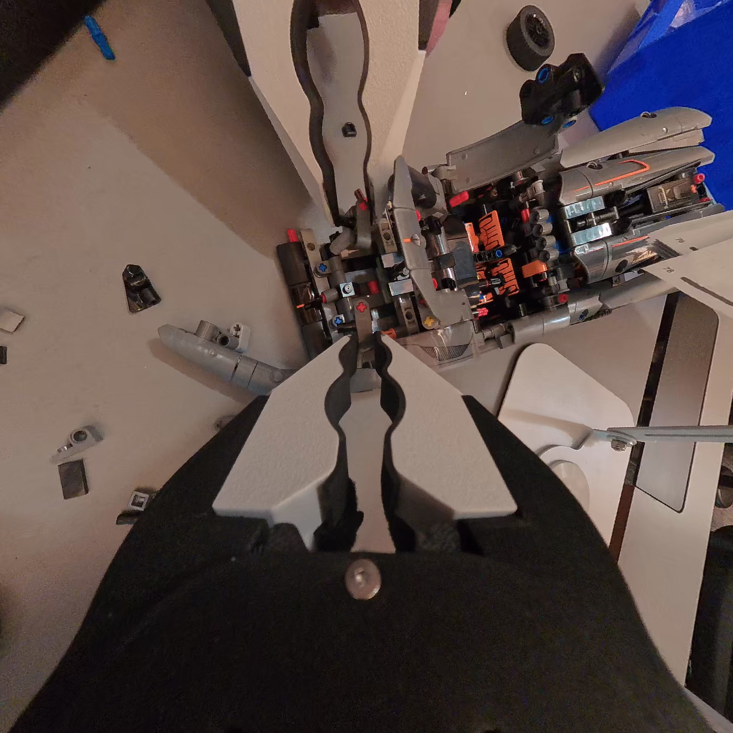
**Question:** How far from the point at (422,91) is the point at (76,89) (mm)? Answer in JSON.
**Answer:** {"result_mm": 212}

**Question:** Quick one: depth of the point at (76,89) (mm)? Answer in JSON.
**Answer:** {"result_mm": 150}

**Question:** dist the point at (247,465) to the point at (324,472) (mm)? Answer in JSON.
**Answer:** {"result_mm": 19}

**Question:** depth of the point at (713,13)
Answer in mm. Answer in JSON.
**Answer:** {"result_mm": 217}

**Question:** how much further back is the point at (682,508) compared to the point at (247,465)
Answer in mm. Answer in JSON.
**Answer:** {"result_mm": 267}

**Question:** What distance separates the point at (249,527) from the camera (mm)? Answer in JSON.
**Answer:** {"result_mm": 60}

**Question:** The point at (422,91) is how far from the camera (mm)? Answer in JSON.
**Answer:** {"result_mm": 230}

